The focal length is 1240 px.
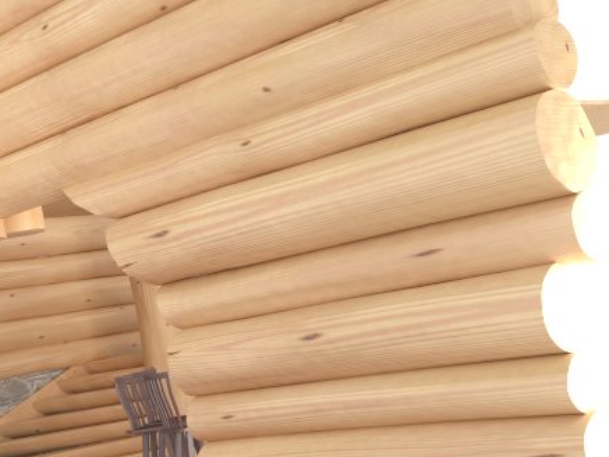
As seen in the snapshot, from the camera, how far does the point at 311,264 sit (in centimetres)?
730

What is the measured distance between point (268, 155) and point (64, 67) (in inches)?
82.2

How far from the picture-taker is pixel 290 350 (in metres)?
7.27

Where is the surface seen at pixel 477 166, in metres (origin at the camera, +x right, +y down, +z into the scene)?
(0.86, -0.31, 6.25)

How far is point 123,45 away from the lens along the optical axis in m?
8.21

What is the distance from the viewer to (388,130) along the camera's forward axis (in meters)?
6.83

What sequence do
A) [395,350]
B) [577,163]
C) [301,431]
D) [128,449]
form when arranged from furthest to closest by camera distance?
[128,449] > [301,431] > [395,350] > [577,163]

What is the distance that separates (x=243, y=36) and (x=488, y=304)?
2.32 m

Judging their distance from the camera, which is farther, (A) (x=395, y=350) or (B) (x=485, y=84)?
(A) (x=395, y=350)

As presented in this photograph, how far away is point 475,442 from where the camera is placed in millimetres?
6422

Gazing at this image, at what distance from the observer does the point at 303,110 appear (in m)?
7.21

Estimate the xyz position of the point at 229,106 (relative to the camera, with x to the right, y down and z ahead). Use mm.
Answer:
(-458, -736, 7540)

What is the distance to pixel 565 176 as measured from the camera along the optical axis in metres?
6.09

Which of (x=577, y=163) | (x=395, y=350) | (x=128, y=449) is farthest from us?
(x=128, y=449)

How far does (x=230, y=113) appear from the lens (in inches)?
298

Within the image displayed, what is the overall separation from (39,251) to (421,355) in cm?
829

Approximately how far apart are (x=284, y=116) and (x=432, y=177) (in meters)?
1.24

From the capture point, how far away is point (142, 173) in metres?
8.20

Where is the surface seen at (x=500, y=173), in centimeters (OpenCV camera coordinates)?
(96, -27, 618)

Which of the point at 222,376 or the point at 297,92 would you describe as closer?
the point at 297,92

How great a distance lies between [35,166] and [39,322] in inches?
208

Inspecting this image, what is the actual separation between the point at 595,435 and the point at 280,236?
7.25ft

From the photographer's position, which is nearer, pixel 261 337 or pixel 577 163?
pixel 577 163
